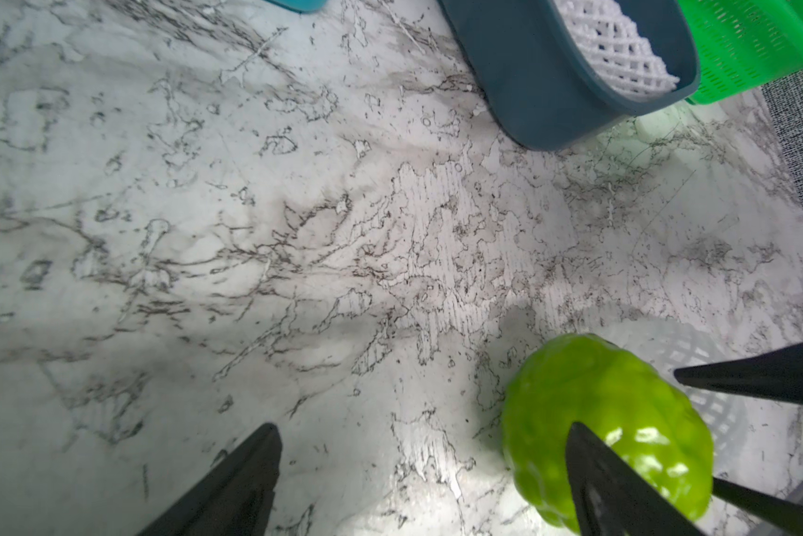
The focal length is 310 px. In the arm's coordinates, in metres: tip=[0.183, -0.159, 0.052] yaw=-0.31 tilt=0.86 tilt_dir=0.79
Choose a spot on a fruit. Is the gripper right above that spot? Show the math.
Fruit: pixel (604, 411)
Where the gripper would land: (369, 414)
Gap right in the image ≈ 0.061 m
Gap up in the image ≈ 0.005 m
Image right, in the arm's axes = (cos(yaw), sin(yaw)) = (cos(-0.31), sin(-0.31)) = (0.952, -0.305)
Image up, in the arm's axes = (-sin(yaw), cos(yaw)) = (0.305, 0.952)
Move = gap right × image right + gap up × image up = 0.061 × (0.952, -0.305) + 0.005 × (0.305, 0.952) = (0.060, -0.014) m
New position = tip + move = (0.183, -0.159) + (0.060, -0.014) = (0.243, -0.173) m
Length of the move = √(0.060² + (-0.014)²) = 0.062 m
Lined up (within 0.02 m)? 0.062 ≥ 0.02, so no
